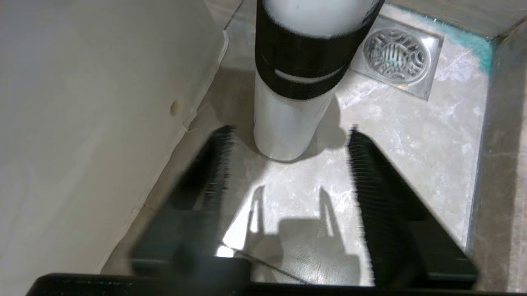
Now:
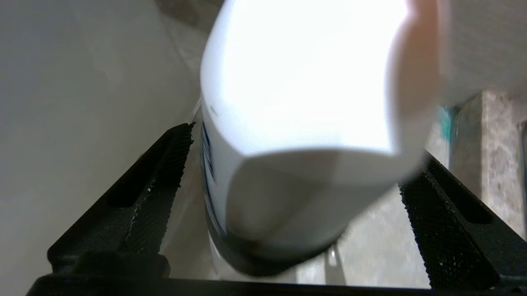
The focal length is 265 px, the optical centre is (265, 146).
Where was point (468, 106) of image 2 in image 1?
[514, 32]
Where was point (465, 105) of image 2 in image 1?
[511, 32]
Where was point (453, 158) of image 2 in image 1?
[492, 90]
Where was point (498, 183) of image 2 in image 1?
out of view
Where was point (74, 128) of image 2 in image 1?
[116, 74]
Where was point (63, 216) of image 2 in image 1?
[116, 156]
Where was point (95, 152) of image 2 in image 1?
[136, 98]
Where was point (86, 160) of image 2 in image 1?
[129, 105]
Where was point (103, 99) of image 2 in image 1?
[137, 45]
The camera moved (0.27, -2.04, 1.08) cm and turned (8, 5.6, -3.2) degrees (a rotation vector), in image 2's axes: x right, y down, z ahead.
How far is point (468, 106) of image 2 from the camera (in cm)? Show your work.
In image 1: (514, 32)
Lens distortion: small
Corrected for the turn = (514, 32) rotated by (-8, -5.6, 3.2) degrees = (464, 92)
Parallax in y = 92 - 106 = -14 px
Pixels from centre = 92 - 146 = -54 px
Depth = (focal length * move down - pixels from centre * move ahead) / parallax = (265 * (-2.04) - (-54) * 1.08) / (-14) = (-540.6 - (-58.32)) / (-14) = -482.28 / (-14) = 34.4 cm
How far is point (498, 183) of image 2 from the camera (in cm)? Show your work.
In image 1: out of view, so can't triangulate
Estimated depth ≈ 27.4 cm
